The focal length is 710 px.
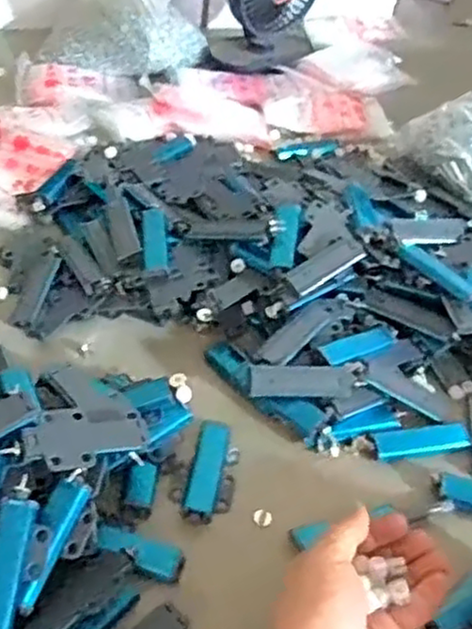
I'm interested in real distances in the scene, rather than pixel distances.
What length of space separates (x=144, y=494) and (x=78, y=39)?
1.971 ft

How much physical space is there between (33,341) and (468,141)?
46.9 centimetres

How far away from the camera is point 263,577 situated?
44.6 centimetres

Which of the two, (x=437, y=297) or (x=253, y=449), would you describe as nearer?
(x=253, y=449)

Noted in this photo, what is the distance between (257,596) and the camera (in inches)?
17.23

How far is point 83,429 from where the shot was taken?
1.431 ft

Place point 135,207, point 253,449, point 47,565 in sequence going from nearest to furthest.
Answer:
point 47,565 → point 253,449 → point 135,207

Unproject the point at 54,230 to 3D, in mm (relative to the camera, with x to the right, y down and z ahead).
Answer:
(-167, -76, 639)

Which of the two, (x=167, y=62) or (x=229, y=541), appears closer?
(x=229, y=541)

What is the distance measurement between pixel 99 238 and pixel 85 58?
0.339 meters

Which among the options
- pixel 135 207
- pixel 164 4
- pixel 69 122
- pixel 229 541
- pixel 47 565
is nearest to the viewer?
pixel 47 565

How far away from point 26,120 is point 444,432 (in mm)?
509

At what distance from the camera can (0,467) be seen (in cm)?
41.2

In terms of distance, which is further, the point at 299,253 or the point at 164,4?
the point at 164,4

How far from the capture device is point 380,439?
533mm

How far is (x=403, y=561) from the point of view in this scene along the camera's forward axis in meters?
0.426

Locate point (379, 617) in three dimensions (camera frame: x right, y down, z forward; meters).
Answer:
(0.079, 0.168, 0.396)

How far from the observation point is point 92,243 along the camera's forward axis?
0.612 m

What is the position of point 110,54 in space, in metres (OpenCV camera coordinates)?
(-0.151, -0.310, 0.841)

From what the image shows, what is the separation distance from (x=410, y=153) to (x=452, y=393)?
316 millimetres

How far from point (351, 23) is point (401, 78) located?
14.2cm

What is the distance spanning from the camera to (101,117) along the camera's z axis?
0.765 meters

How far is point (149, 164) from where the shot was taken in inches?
28.11
